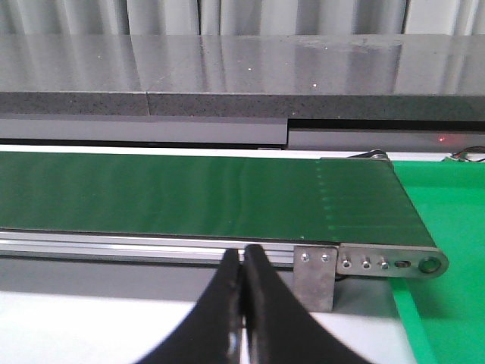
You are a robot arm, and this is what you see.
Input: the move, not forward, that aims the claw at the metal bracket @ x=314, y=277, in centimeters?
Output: 5.6 cm to the right; 11.4 cm down.
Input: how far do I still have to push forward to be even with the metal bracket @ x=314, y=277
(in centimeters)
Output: 15.7 cm.
